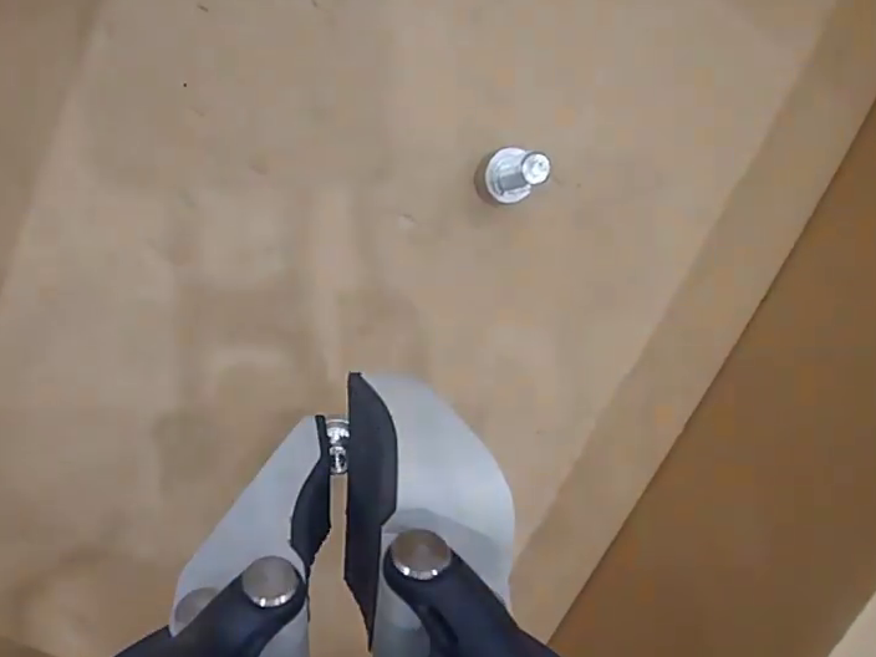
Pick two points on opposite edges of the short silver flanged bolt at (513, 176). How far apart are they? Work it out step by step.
Actual size ≈ 1.7 cm
Edge pixels: (478, 176), (549, 176)
Size in pixels = 549 − 478 = 71 px
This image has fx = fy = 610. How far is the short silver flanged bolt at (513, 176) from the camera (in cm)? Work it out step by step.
Distance = focal length × actual size ÷ size in pixels = 610 × 1.7 ÷ 71 = 14.6 cm
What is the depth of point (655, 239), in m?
0.162
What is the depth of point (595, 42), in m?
0.145
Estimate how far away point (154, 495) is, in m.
0.162
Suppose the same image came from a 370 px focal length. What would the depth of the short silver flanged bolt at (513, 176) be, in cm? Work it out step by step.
Distance = focal length × actual size ÷ size in pixels = 370 × 1.7 ÷ 71 = 8.9 cm
